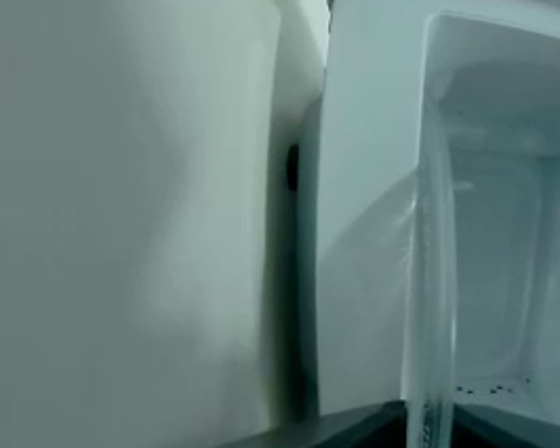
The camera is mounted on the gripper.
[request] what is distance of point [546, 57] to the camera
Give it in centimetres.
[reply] 7.6
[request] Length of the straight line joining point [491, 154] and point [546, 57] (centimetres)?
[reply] 23.7
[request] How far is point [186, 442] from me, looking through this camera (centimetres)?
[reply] 6.8
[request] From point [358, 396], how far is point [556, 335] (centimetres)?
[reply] 30.7
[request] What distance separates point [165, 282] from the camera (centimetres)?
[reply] 6.7
